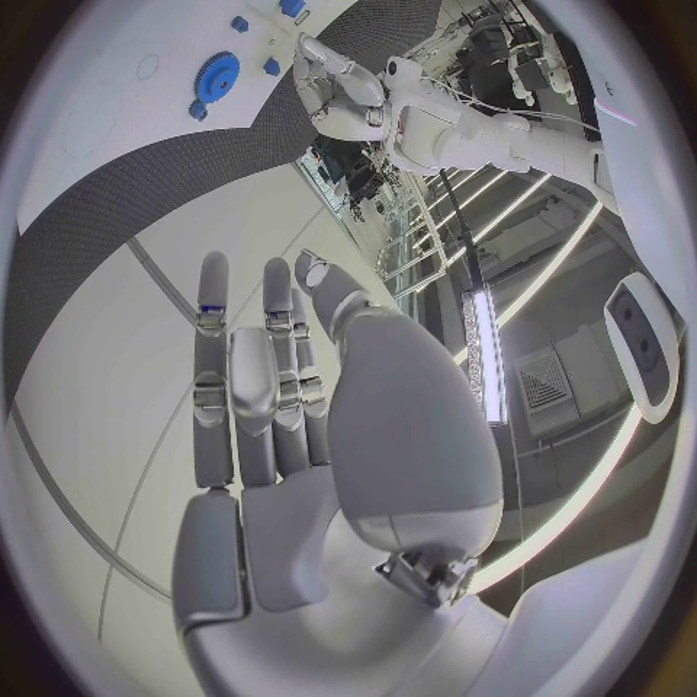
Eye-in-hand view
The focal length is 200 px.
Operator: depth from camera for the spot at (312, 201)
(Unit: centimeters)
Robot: Roughly 125.0 centimeters from the viewpoint.
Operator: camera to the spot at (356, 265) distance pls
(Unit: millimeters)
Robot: The depth is 1445 millimeters.
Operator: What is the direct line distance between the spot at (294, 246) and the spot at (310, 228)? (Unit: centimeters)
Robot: Just about 16.4 centimeters.
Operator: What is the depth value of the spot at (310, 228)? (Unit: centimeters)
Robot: Its depth is about 124.4 centimeters.
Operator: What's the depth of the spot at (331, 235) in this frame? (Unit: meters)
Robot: That's 1.337 meters.
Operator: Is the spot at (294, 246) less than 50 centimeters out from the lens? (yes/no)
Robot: No
